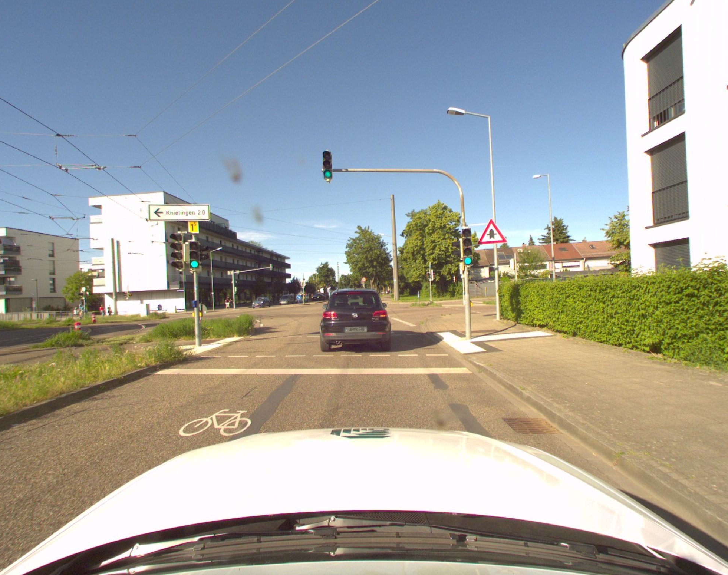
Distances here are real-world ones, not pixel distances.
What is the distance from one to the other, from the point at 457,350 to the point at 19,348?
1608 centimetres

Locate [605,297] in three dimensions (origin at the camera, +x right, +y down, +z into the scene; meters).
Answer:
(5.41, 0.21, 8.22)

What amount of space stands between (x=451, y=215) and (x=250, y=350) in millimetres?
35922

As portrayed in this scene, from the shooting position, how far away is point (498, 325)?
44.1 ft

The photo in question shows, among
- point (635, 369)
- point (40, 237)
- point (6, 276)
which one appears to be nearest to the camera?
point (635, 369)

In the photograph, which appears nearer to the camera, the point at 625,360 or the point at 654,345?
the point at 625,360

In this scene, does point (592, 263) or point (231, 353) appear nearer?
point (231, 353)

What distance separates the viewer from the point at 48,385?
195 inches

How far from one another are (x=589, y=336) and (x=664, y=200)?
5.47m

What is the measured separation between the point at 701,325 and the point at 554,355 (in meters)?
2.30

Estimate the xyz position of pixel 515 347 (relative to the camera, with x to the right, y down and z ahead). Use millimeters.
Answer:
(3675, 1446, 8842)

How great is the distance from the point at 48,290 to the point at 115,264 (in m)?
19.0

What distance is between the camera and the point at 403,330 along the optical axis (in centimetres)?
1401

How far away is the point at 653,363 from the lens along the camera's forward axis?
6.27 meters

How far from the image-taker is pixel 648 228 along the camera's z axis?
37.3ft

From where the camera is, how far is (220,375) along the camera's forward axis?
673 cm

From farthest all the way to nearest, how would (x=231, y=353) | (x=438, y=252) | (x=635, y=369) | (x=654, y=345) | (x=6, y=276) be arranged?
1. (x=6, y=276)
2. (x=438, y=252)
3. (x=231, y=353)
4. (x=654, y=345)
5. (x=635, y=369)

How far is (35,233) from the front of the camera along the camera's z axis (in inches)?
2172

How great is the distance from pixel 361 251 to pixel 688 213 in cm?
5004

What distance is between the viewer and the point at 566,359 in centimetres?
692

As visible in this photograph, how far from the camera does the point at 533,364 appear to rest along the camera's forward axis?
658 cm

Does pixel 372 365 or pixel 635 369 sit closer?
pixel 635 369

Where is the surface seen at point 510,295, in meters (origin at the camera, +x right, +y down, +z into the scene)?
(5.47, 0.31, 13.59)
